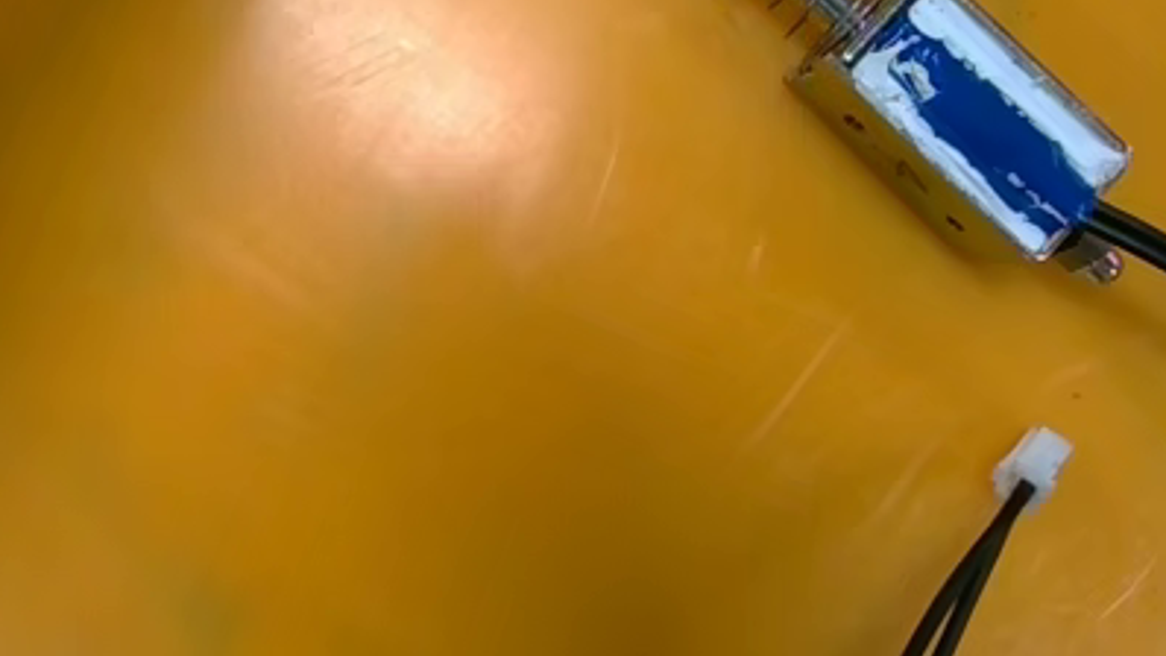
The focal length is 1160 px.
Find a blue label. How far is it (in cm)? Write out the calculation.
Location: (962, 112)
Endpoints: (885, 28), (1080, 223)
Size in pixels = √((1080 - 885)² + (223 - 28)²) = 276 px
True size ≈ 2.7 cm
Distance = focal length × true size / size in pixels = 1160 × 2.7 / 276 = 11.3 cm
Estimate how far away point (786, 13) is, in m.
0.126
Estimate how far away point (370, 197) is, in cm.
12.7
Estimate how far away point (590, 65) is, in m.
0.127
